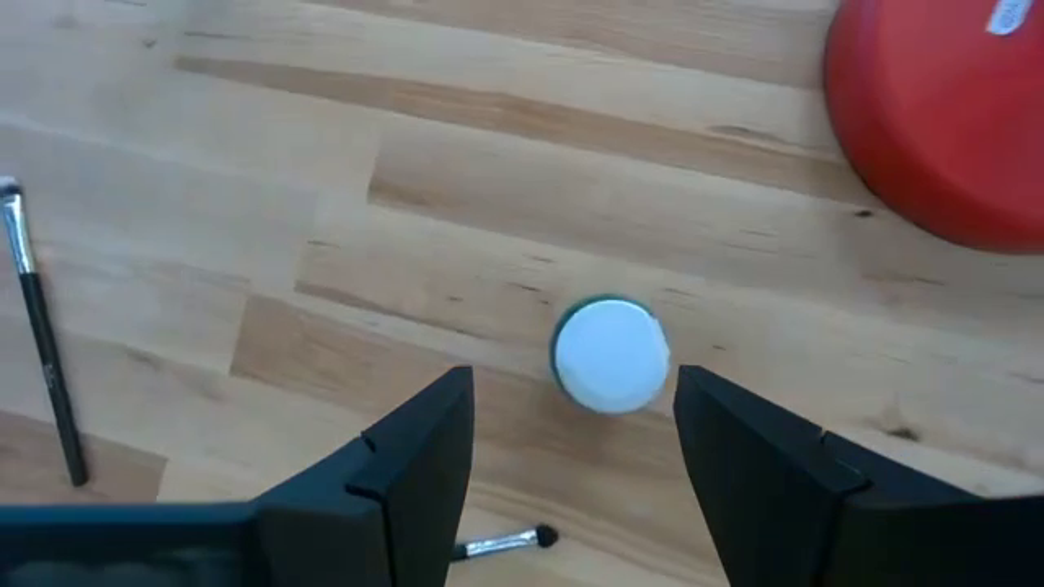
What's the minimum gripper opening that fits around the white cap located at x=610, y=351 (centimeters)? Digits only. 2.8
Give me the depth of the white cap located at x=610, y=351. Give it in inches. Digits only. 5.0
